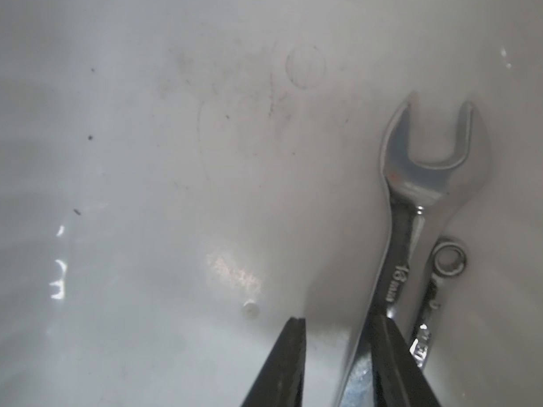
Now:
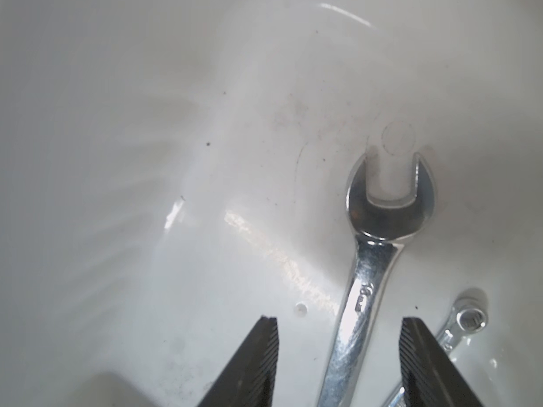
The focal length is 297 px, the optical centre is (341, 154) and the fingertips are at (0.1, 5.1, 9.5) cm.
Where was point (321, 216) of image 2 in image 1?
[243, 186]
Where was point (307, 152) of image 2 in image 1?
[205, 113]
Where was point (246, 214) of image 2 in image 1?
[158, 210]
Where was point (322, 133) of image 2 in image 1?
[217, 85]
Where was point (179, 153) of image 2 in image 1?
[57, 156]
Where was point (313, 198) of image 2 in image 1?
[225, 169]
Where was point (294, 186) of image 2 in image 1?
[199, 161]
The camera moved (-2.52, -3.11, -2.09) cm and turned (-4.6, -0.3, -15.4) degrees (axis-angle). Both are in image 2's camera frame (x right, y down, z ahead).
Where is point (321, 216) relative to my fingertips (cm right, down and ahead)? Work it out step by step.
Match in image 1: (243, 186)
Lens distortion: small
With the camera's turn undone = (243, 186) rotated by (4.6, 0.3, 15.4) degrees = (243, 135)
Shift in y = 135 - 216 = -81 px
Pixels from centre = 135 - 154 = -19 px
Depth = (focal length × move down - pixels from centre × move ahead) / shift = (297 × (-3.11) - (-19) × (-2.09)) / (-81) = (-923.67 - 39.71) / (-81) = -963.38 / (-81) = 11.9 cm
Right of the camera ≈ -0.8 cm
Down from the camera ≈ 2.3 cm
From the fingertips = (right, down, depth) - fingertips = (-0.8, 2.3, 11.9) - (0.1, 5.1, 9.5) = (-0.9, -2.8, 2.4) cm
Between the fingers? no
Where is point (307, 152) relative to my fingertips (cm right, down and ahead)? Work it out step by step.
Match in image 1: (205, 113)
Lens distortion: small
With the camera's turn undone = (205, 113) rotated by (4.6, 0.3, 15.4) degrees = (223, 53)
Shift in y = 53 - 152 = -99 px
Pixels from centre = 53 - 154 = -101 px
Depth = (focal length × move down - pixels from centre × move ahead) / shift = (297 × (-3.11) - (-101) × (-2.09)) / (-99) = (-923.67 - 211.09) / (-99) = -1134.76 / (-99) = 11.5 cm
Right of the camera = (x - centre x) × depth / focal length = (307 - 341) × 11.5 / 297 = -1.3 cm
Down from the camera = (y - centre y) × depth / focal length = (152 - 154) × 11.5 / 297 = -0.1 cm
From the fingertips = (right, down, depth) - fingertips = (-1.3, -0.1, 11.5) - (0.1, 5.1, 9.5) = (-1.4, -5.2, 2.0) cm
Between the fingers? no
